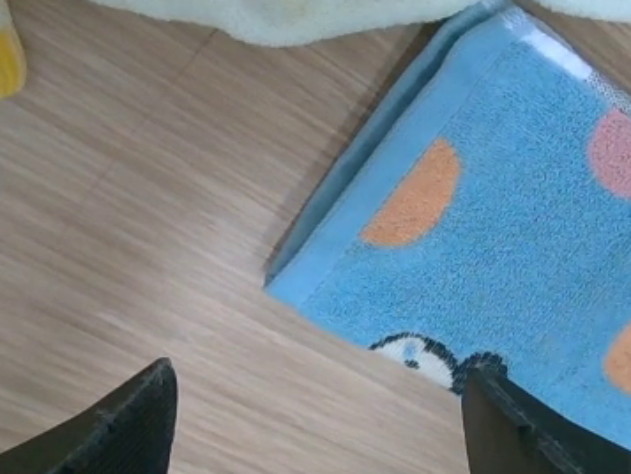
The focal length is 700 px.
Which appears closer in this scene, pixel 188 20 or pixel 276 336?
pixel 188 20

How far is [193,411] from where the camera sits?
0.269 metres

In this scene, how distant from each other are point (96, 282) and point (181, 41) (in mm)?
88

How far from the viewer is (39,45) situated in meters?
0.218

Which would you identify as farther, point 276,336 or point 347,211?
point 276,336

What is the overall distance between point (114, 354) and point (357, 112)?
0.409 ft

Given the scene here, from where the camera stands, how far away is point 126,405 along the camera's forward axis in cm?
11.3

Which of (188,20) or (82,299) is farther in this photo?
(82,299)

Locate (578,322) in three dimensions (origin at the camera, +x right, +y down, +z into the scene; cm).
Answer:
(10.2, 3.3, 26.3)

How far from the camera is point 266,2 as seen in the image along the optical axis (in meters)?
0.205

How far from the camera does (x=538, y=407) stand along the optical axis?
0.363ft

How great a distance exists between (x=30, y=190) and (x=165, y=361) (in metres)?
0.110

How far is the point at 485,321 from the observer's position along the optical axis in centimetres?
26.0

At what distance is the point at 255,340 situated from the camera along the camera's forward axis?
0.261 meters

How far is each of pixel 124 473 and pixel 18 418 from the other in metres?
0.179

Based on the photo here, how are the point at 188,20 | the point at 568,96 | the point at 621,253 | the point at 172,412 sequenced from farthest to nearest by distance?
the point at 621,253
the point at 568,96
the point at 188,20
the point at 172,412

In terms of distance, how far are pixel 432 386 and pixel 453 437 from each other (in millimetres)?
29

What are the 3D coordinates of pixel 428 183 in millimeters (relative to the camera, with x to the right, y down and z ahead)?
(39, -18, 239)

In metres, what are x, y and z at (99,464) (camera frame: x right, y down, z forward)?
(-0.030, 0.032, 0.096)

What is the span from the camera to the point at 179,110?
0.229m

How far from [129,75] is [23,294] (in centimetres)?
8.6

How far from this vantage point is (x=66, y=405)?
10.33 inches

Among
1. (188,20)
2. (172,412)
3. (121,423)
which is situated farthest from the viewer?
(188,20)
